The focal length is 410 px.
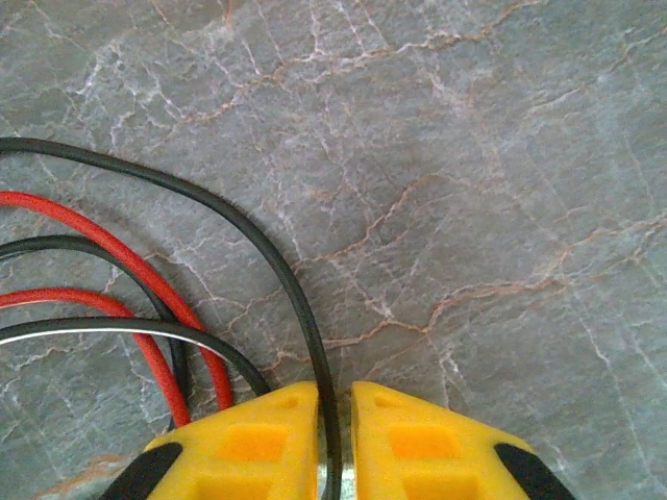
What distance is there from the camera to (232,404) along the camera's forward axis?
96 mm

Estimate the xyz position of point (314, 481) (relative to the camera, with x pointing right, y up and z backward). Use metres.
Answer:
(-0.004, -0.043, -0.074)

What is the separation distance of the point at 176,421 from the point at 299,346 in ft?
0.10

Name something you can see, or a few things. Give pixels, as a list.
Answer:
- cables [126,329]

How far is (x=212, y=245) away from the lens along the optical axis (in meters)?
0.09

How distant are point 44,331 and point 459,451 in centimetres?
9.2

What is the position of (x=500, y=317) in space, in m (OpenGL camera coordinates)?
(0.035, -0.015, -0.088)

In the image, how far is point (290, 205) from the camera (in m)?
0.09

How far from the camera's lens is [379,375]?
9.2cm

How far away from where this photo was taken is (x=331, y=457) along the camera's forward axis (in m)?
0.09

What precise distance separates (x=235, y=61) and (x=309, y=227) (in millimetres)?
39

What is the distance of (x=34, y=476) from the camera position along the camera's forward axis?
103mm

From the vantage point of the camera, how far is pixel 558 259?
0.281ft

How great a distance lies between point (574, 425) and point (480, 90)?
0.07 metres

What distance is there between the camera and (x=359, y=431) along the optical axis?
7.0 cm
